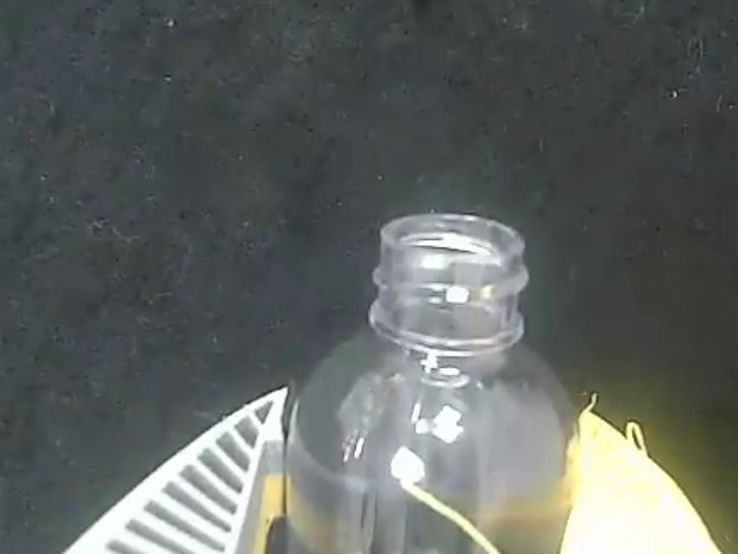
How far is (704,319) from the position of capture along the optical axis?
0.650 ft

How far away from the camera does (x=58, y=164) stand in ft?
0.629

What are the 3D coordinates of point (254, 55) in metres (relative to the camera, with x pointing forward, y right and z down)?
(0.202, -0.029, -0.057)

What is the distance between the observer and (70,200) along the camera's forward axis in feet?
0.623

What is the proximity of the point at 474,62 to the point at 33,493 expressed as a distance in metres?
0.151

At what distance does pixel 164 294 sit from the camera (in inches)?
7.38

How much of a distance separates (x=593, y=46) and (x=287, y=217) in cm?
9.6

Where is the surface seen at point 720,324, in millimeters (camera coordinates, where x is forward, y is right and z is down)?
(198, 91, 12)

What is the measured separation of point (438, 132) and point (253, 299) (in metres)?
0.065

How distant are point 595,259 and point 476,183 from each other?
37 mm

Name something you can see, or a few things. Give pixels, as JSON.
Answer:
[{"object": "open-necked bottle", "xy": [423, 495]}]

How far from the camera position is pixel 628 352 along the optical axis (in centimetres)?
19.5

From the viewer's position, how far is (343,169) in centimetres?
19.8

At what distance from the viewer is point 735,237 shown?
0.668 feet

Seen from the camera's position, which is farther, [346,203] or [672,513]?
[346,203]

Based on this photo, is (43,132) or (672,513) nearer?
(672,513)

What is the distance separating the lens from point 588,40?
212 mm
